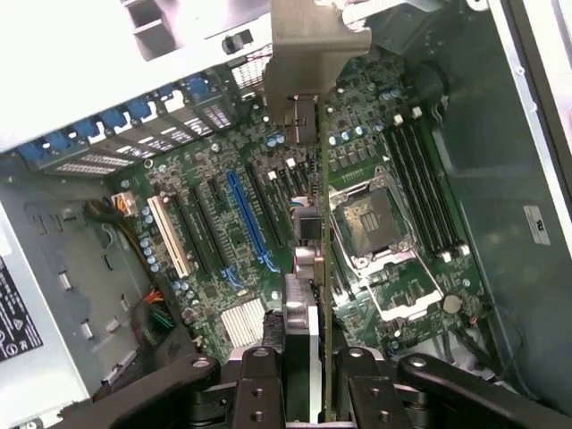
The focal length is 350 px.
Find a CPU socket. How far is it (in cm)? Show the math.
Position in the image: (370, 222)
Edge pixels: (356, 185), (387, 264)
Size in the image = √((387 - 356)² + (264 - 185)²) = 85 px
Real size ≈ 8.7 cm
Distance = focal length × real size / size in the image = 350 × 8.7 / 85 = 35.8 cm
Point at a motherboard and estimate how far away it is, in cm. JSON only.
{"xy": [211, 203], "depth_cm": 36.3}
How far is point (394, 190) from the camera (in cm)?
36.3
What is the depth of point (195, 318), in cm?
37.1
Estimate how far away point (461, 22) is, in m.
0.242
